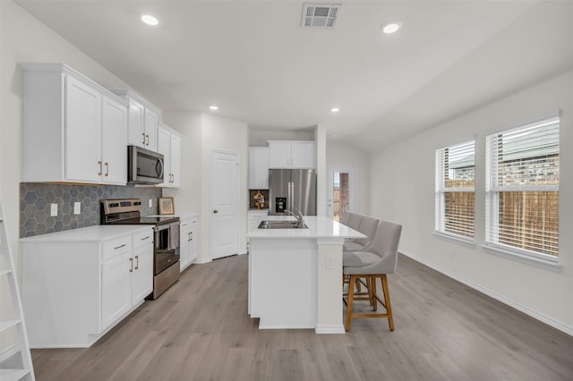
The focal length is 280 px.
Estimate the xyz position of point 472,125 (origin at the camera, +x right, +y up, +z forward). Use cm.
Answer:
(250, 87, 376)

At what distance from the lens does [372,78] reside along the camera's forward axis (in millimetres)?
3383

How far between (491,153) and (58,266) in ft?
15.3

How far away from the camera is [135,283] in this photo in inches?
110

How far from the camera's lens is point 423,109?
417 centimetres

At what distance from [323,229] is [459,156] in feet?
8.68

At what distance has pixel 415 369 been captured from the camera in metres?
1.97

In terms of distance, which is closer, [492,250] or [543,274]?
[543,274]

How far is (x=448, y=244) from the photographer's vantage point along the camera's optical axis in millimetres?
4246

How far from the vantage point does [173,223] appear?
3.63m

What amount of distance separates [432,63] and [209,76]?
8.30 feet

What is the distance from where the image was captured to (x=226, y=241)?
17.4ft

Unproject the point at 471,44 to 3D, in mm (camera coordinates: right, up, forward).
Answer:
(1693, 1341, 2562)

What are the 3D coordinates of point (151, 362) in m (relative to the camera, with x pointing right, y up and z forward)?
(-0.99, -1.27, 2.06)

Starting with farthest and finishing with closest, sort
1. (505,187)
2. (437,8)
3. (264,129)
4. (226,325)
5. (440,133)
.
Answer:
(264,129)
(440,133)
(505,187)
(226,325)
(437,8)

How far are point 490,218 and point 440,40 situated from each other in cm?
226

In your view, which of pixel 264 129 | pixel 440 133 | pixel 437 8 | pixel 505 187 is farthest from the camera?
pixel 264 129

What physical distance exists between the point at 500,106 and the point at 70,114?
4.40 m

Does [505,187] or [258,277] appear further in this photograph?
[505,187]

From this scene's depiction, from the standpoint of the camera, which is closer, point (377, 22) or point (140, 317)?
point (377, 22)

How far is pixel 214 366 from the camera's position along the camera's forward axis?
79.4 inches

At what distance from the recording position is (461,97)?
11.4 ft

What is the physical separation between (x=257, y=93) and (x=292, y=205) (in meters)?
2.42
